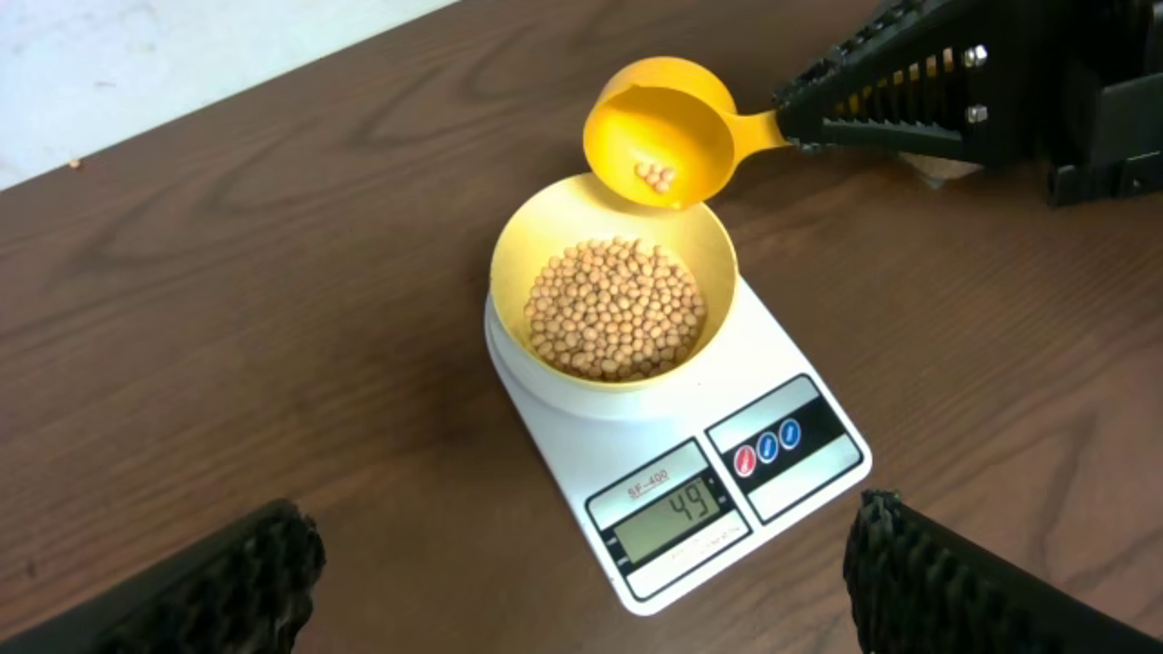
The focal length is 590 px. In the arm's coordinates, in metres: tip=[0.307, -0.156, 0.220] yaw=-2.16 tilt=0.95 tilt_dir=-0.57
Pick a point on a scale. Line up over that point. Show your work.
Scale: pixel (729, 482)
Spot straight below the gripper: (592, 611)
Offset right in the image ≈ 0.070 m
Offset up in the image ≈ 0.060 m
Image right, in the arm's axes = (cos(yaw), sin(yaw)) = (cos(-2.16), sin(-2.16)) = (-0.556, -0.831)
Image up, in the arm's axes = (-sin(yaw), cos(yaw)) = (0.831, -0.556)
Move = offset right × image right + offset up × image up = 0.070 × (-0.556, -0.831) + 0.060 × (0.831, -0.556) = (0.011, -0.092) m
Target = tip + move = (0.307, -0.156) + (0.011, -0.092) = (0.318, -0.248) m
Length of the move = √(0.011² + (-0.092)²) = 0.093 m
Already lined up (within 0.02 m)? 0.093 ≥ 0.02, so no
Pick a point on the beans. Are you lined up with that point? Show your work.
Beans: pixel (615, 311)
Spot straight below the gripper: (592, 611)
Offset right in the image ≈ 0.012 m
Offset up in the image ≈ 0.140 m
Image right, in the arm's axes = (cos(yaw), sin(yaw)) = (cos(-2.16), sin(-2.16)) = (-0.556, -0.831)
Image up, in the arm's axes = (-sin(yaw), cos(yaw)) = (0.831, -0.556)
Move = offset right × image right + offset up × image up = 0.012 × (-0.556, -0.831) + 0.140 × (0.831, -0.556) = (0.110, -0.088) m
Target = tip + move = (0.307, -0.156) + (0.110, -0.088) = (0.417, -0.244) m
Length of the move = √(0.110² + (-0.088)²) = 0.141 m
Lined up (within 0.02 m)? 0.141 ≥ 0.02, so no
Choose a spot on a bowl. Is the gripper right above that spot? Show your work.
Bowl: pixel (715, 273)
Spot straight below the gripper: (592, 611)
Offset right in the image ≈ 0.062 m
Offset up in the image ≈ 0.153 m
Image right, in the arm's axes = (cos(yaw), sin(yaw)) = (cos(-2.16), sin(-2.16)) = (-0.556, -0.831)
Image up, in the arm's axes = (-sin(yaw), cos(yaw)) = (0.831, -0.556)
Move = offset right × image right + offset up × image up = 0.062 × (-0.556, -0.831) + 0.153 × (0.831, -0.556) = (0.093, -0.137) m
Target = tip + move = (0.307, -0.156) + (0.093, -0.137) = (0.400, -0.293) m
Length of the move = √(0.093² + (-0.137)²) = 0.166 m
Lined up (within 0.02 m)? 0.166 ≥ 0.02, so no
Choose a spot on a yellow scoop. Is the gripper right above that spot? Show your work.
Yellow scoop: pixel (658, 133)
Spot straight below the gripper: (592, 611)
Offset right in the image ≈ 0.029 m
Offset up in the image ≈ 0.177 m
Image right, in the arm's axes = (cos(yaw), sin(yaw)) = (cos(-2.16), sin(-2.16)) = (-0.556, -0.831)
Image up, in the arm's axes = (-sin(yaw), cos(yaw)) = (0.831, -0.556)
Move = offset right × image right + offset up × image up = 0.029 × (-0.556, -0.831) + 0.177 × (0.831, -0.556) = (0.131, -0.123) m
Target = tip + move = (0.307, -0.156) + (0.131, -0.123) = (0.438, -0.279) m
Length of the move = √(0.131² + (-0.123)²) = 0.180 m
Lined up (within 0.02 m)? 0.180 ≥ 0.02, so no
